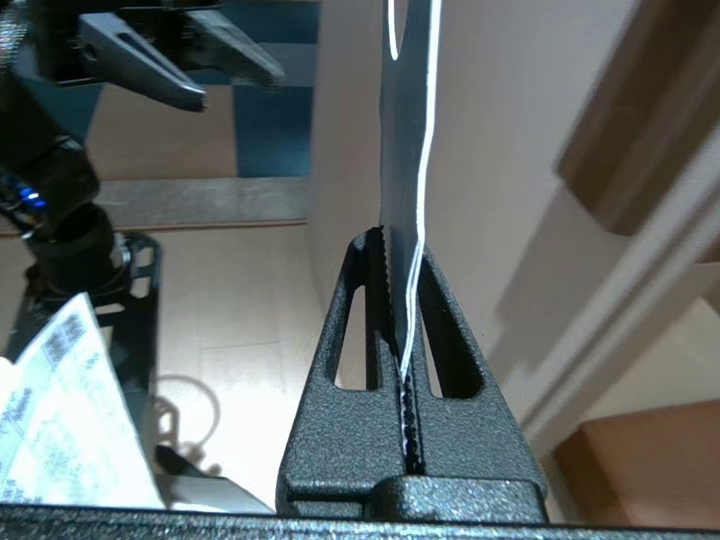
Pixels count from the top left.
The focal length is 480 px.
pixel x=235, y=435 depth (centimetres): 100.9
closer one (pixel x=239, y=418, pixel x=610, y=187): pixel x=610, y=187
distance camera to pixel x=289, y=297 (centimetres): 128.6
